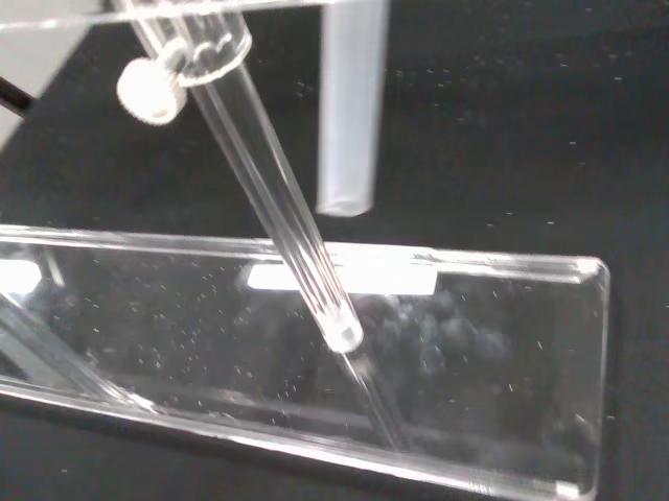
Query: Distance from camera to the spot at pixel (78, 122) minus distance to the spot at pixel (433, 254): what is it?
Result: About 15.8 cm
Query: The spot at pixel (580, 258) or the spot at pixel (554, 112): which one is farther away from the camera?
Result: The spot at pixel (554, 112)
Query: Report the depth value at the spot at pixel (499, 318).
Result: About 25.8 cm
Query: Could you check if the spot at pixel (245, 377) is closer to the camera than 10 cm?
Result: No
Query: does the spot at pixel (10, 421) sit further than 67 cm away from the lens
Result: No
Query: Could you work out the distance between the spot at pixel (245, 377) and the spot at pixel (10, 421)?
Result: About 11.4 cm
